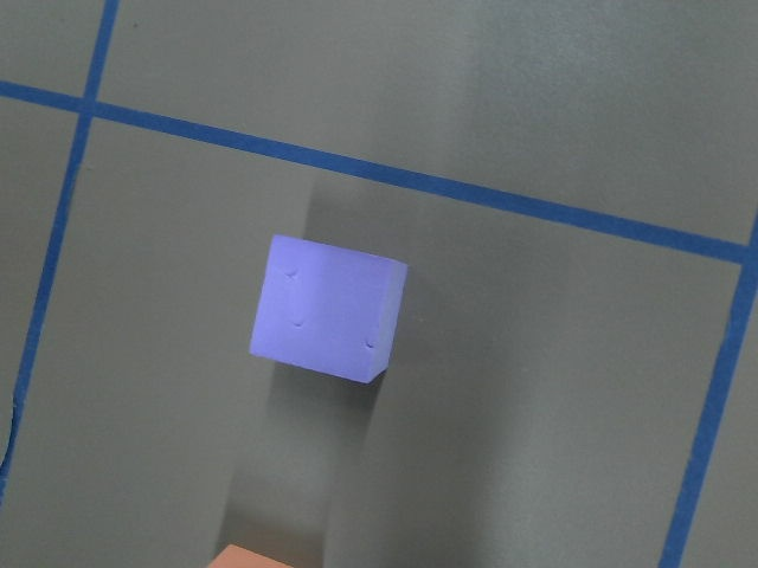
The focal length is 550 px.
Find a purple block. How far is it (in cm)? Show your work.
Pixel: (329, 298)
Opposite edges: (315, 369), (341, 249)
Span in the image = sqrt((341 - 315)^2 + (369 - 249)^2) = 123 px
Real span ≈ 5.9 cm
Distance = focal length * real span / span in the image = 550 * 5.9 / 123 = 26.4 cm
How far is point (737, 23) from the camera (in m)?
0.287
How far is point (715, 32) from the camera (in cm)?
28.9
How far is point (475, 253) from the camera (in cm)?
30.9
